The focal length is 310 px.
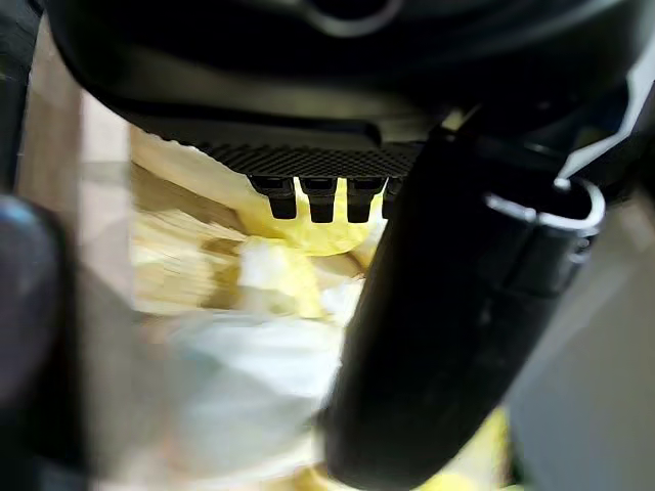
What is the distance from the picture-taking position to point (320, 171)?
8.4cm

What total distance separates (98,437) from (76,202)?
0.09 metres

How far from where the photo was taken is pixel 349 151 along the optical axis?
0.07 metres

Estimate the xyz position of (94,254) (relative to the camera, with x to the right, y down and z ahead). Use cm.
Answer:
(-9.8, -0.3, 12.2)

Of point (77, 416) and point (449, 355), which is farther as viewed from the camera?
point (77, 416)

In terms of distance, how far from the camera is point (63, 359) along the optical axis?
0.11 m

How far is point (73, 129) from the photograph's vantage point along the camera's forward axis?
139mm

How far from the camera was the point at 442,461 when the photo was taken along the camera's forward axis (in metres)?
0.07

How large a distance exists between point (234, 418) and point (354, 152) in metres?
0.12

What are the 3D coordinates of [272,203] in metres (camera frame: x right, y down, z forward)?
(-0.033, -0.027, 0.143)

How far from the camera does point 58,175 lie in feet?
0.44

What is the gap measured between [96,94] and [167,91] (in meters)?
0.01

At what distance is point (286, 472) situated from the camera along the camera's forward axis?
136 millimetres

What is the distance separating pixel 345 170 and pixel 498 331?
5.3 centimetres

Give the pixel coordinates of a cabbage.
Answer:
(297, 265)

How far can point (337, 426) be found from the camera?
0.08m

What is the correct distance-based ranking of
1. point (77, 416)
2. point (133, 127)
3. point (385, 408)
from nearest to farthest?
point (385, 408)
point (77, 416)
point (133, 127)

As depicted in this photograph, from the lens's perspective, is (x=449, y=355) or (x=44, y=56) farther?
(x=44, y=56)
